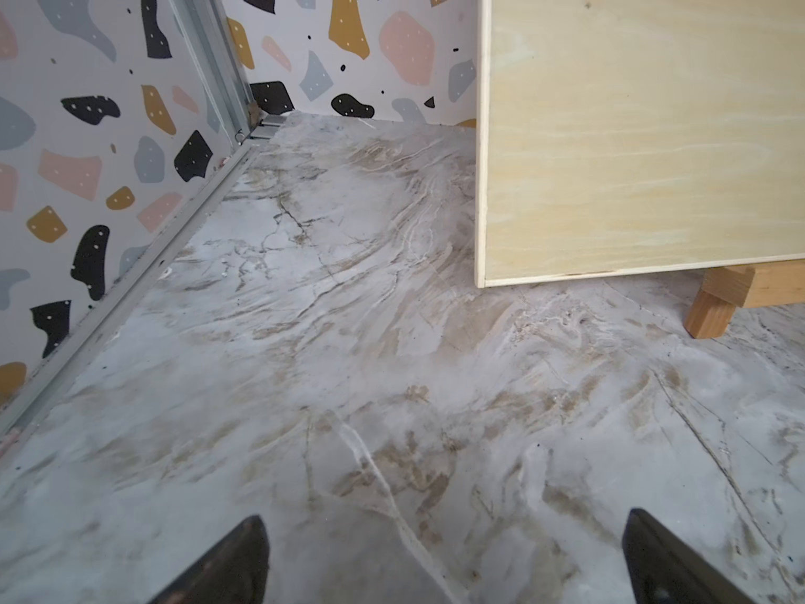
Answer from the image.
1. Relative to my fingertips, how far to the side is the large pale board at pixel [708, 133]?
0.114 m right to line up with the large pale board.
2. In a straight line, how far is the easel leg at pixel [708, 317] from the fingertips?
Something like 0.203 m.
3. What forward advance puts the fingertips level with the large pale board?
Estimated 0.112 m.
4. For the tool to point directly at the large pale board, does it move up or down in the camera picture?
The gripper should go up.
